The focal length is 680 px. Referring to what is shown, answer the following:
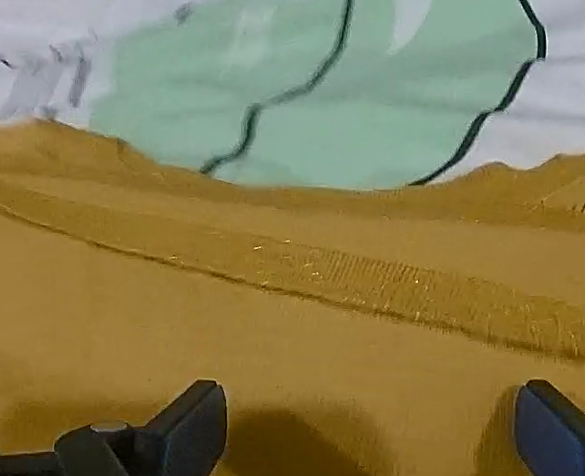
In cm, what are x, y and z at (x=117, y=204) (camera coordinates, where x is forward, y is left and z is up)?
(24.7, 6.5, 1.2)

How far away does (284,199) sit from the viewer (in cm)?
23.3

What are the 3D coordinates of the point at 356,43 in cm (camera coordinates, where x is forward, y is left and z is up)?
(31.5, -2.9, 9.3)

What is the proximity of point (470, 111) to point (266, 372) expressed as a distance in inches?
5.27

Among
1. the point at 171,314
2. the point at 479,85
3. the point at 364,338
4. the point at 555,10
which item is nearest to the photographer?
the point at 364,338

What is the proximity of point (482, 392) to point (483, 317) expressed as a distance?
0.022 metres

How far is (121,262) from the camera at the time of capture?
0.734 ft

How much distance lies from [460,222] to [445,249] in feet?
0.040

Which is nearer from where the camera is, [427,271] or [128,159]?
[427,271]

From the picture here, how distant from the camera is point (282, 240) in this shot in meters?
0.213

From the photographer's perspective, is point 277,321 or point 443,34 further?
point 443,34

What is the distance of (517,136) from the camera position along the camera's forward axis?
234 mm

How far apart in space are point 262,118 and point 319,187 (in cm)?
6.0

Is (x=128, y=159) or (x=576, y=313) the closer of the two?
(x=576, y=313)

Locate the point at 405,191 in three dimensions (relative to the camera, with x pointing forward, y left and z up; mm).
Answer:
(228, -38, 16)

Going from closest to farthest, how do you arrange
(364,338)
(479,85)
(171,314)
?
(364,338)
(171,314)
(479,85)

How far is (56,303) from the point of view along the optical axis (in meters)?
0.216

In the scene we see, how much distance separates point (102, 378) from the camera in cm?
18.7

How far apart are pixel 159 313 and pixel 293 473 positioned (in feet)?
0.235

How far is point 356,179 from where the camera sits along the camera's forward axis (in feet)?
0.796

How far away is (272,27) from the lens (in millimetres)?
339

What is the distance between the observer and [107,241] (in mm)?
233
